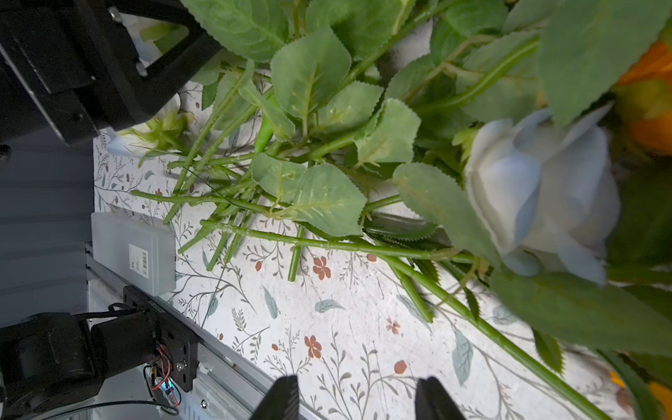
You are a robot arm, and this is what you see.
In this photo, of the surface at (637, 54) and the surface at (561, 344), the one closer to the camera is the surface at (637, 54).
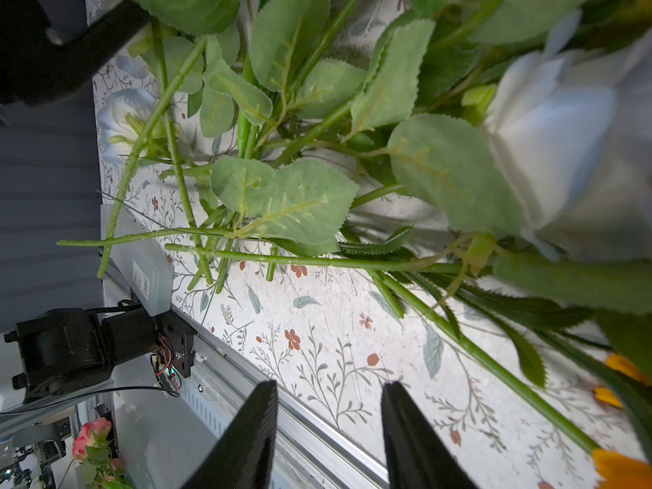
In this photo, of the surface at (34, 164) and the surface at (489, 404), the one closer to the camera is the surface at (489, 404).
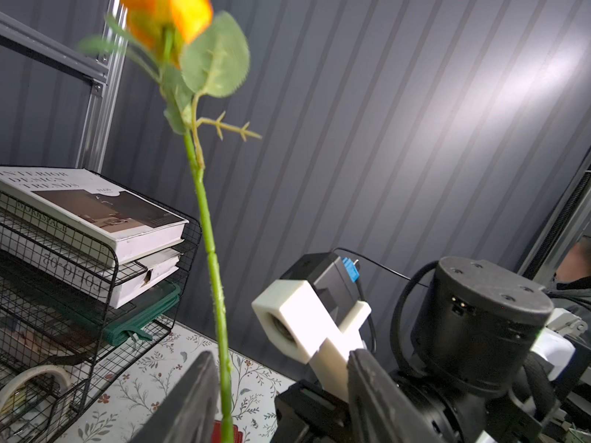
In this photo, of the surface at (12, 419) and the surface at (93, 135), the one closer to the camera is the surface at (12, 419).
